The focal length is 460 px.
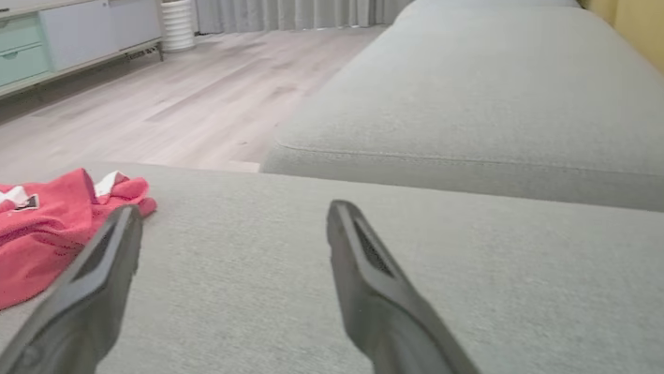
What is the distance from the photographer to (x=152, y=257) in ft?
1.08

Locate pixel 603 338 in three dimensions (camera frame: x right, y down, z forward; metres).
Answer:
(0.131, 0.075, 0.259)

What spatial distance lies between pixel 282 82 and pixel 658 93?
1.77m

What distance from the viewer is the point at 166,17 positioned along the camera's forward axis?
320.4cm

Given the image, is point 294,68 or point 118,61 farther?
point 118,61

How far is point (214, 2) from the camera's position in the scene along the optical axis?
3929 millimetres

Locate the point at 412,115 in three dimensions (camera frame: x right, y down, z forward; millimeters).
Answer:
(104, -96, 657)

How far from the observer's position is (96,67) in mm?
3025

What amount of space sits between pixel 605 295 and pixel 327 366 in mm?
161

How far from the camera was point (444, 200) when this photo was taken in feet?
1.38

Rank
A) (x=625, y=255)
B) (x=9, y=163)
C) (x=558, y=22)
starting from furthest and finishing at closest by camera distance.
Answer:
(x=9, y=163) > (x=558, y=22) > (x=625, y=255)

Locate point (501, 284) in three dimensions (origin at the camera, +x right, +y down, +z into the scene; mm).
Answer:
(97, 57, 299)

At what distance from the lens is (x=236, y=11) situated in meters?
3.92

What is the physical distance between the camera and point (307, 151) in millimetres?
642

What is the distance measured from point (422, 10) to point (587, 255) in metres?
1.42

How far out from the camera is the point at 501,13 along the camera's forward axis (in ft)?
4.30

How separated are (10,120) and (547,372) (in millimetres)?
2501

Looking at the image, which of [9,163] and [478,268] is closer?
[478,268]

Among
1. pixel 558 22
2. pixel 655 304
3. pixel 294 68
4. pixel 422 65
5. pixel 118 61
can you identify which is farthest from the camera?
pixel 118 61

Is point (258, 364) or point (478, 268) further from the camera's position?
point (478, 268)

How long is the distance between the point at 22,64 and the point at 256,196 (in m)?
2.26

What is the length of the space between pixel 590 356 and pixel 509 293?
0.170 ft

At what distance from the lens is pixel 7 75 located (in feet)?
6.44
